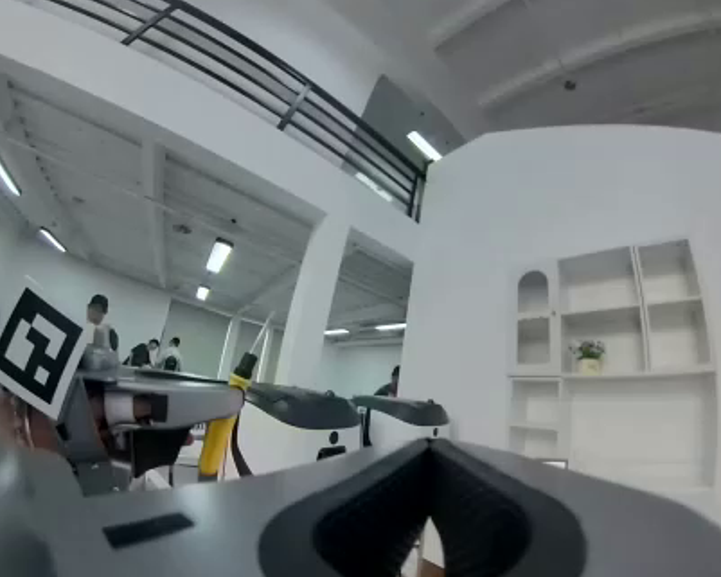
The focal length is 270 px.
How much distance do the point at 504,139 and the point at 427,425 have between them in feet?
8.491

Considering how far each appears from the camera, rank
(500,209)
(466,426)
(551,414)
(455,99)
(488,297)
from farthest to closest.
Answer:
(455,99)
(500,209)
(488,297)
(466,426)
(551,414)

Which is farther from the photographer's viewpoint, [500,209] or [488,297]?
[500,209]

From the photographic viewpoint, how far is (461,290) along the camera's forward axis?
1975 mm

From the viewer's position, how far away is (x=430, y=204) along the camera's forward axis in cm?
273.0

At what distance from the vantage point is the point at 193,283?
16.148 ft

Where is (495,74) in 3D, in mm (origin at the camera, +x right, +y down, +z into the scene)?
(2089, -3840, 3667)

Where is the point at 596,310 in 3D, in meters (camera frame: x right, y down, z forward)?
(1.084, 0.090, 0.945)

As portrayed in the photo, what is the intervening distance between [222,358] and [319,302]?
542.4cm

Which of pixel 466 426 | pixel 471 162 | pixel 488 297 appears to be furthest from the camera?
pixel 471 162

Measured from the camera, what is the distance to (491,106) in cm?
418.1

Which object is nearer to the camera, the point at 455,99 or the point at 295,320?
the point at 295,320

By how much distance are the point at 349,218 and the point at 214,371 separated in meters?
5.637

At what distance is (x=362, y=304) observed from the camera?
4886 mm

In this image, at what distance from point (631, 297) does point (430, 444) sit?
1648mm

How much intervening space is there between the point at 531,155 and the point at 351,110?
198.8 centimetres

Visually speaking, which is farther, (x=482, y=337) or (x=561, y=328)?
(x=482, y=337)

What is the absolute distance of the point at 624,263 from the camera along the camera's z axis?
994mm

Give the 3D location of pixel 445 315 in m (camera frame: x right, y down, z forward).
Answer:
(0.652, 0.211, 2.024)

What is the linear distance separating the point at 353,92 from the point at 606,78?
4.012 m

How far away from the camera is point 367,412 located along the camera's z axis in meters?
1.435

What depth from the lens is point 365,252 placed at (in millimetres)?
2797

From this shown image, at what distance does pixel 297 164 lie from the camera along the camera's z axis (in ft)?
6.784
